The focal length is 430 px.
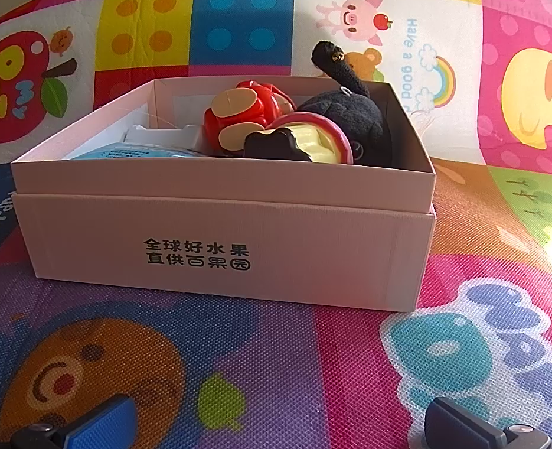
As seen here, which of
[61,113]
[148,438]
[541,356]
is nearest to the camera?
[148,438]

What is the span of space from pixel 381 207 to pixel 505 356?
0.274 ft

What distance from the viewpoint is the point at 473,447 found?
3.48 inches

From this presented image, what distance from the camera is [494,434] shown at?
82mm

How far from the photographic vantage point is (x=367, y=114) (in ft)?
0.807

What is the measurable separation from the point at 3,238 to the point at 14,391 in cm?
14.8

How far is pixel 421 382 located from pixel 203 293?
10.5cm

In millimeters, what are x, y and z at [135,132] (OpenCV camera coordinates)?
(-96, -66, 291)

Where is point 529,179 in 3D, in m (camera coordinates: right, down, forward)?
(0.258, -0.055, 0.399)

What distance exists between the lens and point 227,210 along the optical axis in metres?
0.178

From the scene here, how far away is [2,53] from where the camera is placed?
0.404m

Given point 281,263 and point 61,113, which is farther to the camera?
point 61,113

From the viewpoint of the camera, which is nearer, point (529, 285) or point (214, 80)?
point (529, 285)

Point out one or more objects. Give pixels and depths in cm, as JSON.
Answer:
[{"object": "pink cardboard box", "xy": [216, 252], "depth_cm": 18.8}, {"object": "black plush toy", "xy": [352, 104], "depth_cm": 24.8}, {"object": "red toy", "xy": [245, 113], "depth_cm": 23.8}]

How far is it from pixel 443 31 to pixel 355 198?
1.099ft

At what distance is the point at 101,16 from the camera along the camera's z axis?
403 mm

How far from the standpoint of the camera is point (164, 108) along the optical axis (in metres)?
0.355

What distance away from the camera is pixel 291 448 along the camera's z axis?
0.435 feet
